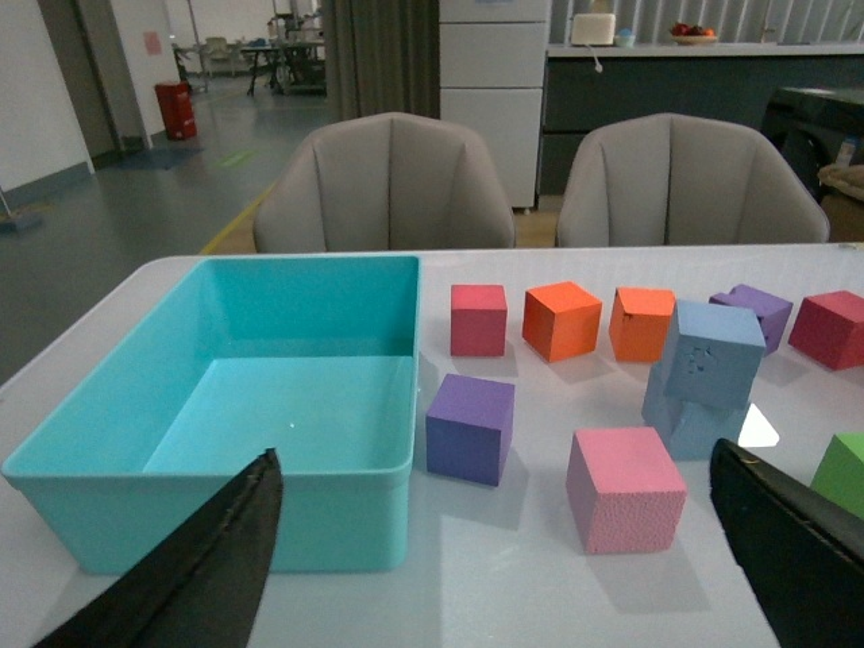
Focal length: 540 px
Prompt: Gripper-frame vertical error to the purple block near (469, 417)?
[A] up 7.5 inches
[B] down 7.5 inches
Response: [B] down 7.5 inches

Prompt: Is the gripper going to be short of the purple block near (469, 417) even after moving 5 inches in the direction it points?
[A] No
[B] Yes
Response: [B] Yes

